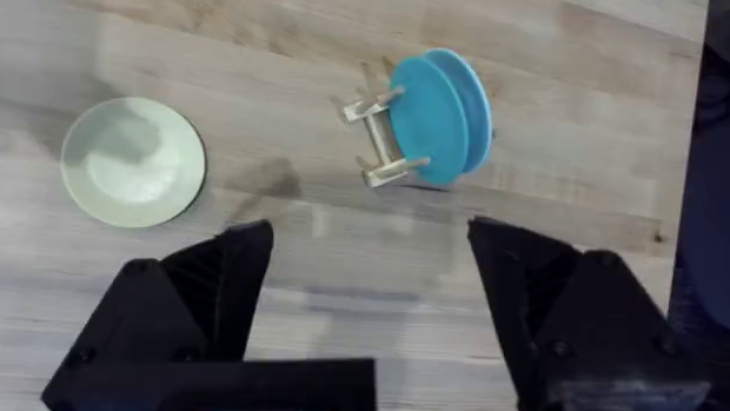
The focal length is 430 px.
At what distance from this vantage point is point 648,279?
52.3 centimetres

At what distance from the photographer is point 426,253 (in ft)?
1.485

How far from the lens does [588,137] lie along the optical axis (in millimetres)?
499

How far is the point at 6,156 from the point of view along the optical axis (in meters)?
0.362

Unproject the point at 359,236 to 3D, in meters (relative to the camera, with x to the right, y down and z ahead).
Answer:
(-0.005, 0.031, 0.435)

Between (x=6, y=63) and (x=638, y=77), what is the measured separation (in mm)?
651

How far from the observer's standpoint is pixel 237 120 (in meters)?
0.406

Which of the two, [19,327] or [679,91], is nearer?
[19,327]

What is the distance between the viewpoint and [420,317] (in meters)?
0.452

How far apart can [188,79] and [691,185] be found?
1186 millimetres

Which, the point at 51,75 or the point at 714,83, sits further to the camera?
the point at 714,83

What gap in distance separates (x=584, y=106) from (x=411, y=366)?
0.354 meters

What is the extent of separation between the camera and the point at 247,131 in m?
0.408

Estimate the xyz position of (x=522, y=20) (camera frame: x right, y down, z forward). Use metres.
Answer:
(0.175, -0.207, 0.476)

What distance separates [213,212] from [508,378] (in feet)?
1.177

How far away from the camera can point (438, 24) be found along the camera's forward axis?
0.452m

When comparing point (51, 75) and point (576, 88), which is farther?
point (576, 88)

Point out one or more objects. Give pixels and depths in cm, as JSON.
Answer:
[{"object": "dish rack", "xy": [380, 139], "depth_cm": 43.0}]
